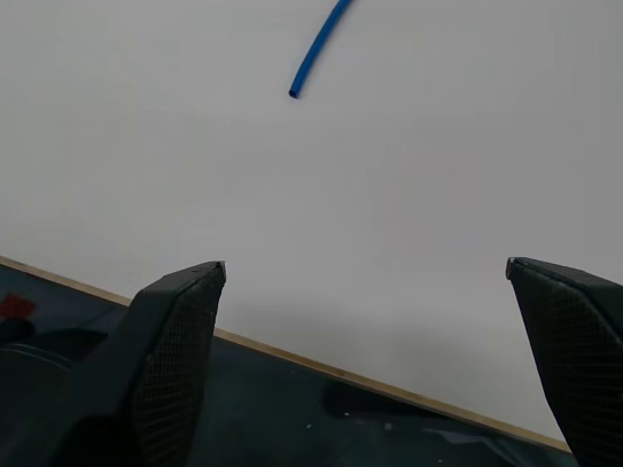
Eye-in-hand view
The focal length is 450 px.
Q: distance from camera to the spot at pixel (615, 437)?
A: The depth is 6.4 centimeters.
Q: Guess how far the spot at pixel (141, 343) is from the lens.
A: 6.4 centimeters or so.
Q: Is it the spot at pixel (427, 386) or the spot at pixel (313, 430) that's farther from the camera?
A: I'd go with the spot at pixel (313, 430).
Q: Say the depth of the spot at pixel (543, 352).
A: It's 8.6 centimeters away.
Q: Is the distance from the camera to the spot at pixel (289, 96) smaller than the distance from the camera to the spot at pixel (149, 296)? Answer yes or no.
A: No.
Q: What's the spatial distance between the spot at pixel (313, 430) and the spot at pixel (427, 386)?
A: 74.3 centimeters
